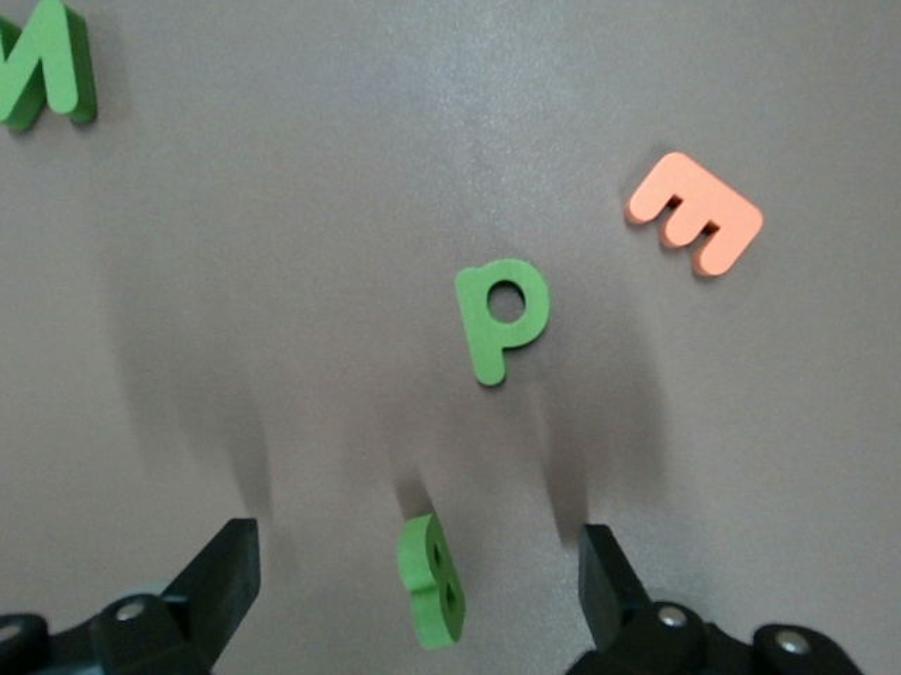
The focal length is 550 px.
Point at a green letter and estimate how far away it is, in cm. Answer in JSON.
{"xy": [489, 336], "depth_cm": 14.9}
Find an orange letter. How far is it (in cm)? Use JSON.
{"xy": [706, 204], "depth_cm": 14.2}
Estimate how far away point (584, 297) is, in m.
0.153
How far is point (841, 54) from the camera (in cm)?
14.3
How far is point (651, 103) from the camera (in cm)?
14.8
